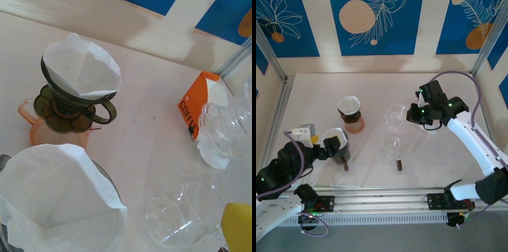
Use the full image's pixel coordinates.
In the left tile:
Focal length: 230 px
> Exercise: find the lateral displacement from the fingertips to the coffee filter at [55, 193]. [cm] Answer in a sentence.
Taken left-right from the claw, the coffee filter at [55, 193] is located 4.9 cm left.
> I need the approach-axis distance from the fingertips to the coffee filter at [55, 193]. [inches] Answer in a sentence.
For the fingertips to be even with the coffee filter at [55, 193], the arm must advance 3.5 in.
